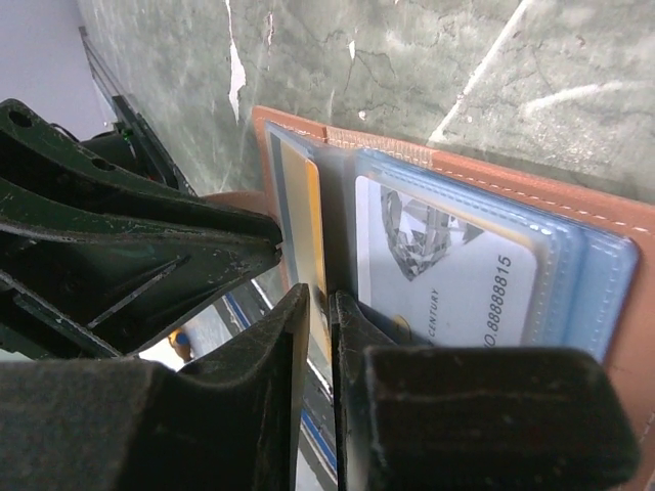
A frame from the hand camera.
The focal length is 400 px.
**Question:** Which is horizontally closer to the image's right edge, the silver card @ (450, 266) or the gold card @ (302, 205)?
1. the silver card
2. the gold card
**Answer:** 1.

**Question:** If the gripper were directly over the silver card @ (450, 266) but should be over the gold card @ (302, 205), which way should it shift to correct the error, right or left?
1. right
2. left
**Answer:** 2.

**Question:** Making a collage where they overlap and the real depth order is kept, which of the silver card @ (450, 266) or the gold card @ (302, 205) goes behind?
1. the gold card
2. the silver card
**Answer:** 1.

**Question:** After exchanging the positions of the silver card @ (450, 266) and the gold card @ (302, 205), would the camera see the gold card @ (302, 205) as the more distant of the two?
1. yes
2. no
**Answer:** 2.

